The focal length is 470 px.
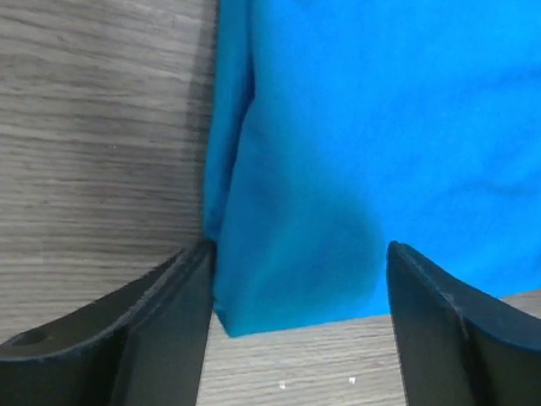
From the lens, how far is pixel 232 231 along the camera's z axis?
0.461 feet

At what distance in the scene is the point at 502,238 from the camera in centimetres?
18.1

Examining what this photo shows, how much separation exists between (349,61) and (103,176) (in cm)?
8.0

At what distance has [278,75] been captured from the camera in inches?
5.22

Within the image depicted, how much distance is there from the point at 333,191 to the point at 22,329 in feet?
0.32

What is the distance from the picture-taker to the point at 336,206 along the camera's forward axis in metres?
0.15

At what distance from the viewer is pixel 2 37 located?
118 mm

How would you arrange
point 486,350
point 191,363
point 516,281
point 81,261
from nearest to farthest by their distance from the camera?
1. point 486,350
2. point 191,363
3. point 81,261
4. point 516,281

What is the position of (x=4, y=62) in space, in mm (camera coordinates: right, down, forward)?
(-65, -35, 120)

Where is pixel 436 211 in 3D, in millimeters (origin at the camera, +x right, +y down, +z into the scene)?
(61, 3, 168)

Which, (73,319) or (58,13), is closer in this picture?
(73,319)

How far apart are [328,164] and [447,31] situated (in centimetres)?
6.4

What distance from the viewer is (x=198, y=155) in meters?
0.15

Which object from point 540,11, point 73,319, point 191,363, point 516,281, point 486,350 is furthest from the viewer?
point 516,281

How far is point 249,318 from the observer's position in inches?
5.71

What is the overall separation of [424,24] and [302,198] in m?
0.07

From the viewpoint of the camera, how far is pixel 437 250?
17.1 cm

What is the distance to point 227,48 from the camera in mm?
135

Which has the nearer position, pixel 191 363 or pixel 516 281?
pixel 191 363

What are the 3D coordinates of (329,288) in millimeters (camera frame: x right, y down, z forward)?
(19, 28, 153)

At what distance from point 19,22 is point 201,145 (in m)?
0.06

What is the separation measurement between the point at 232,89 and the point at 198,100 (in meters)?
0.01

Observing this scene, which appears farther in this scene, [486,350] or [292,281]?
[292,281]
